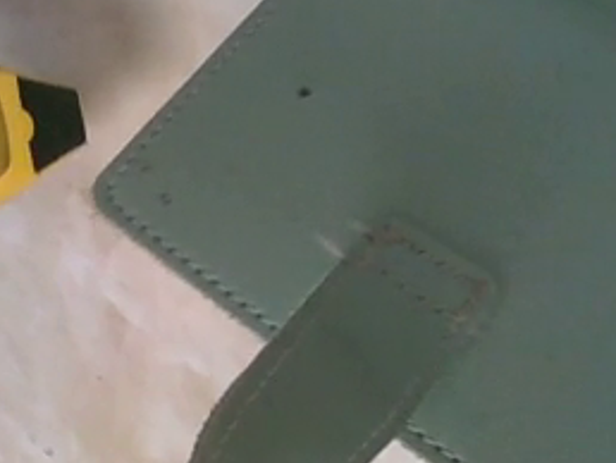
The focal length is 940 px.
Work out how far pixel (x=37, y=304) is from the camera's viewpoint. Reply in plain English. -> Maybe 304 mm.
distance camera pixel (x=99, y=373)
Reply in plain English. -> 291 mm from the camera.
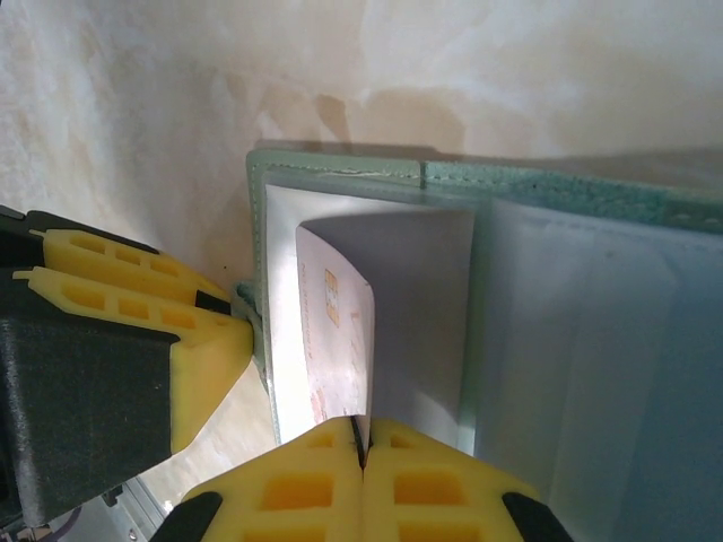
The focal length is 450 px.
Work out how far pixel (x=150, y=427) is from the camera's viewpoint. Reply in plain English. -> Maybe 113 mm.
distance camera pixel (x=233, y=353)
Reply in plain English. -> 133 mm from the camera.
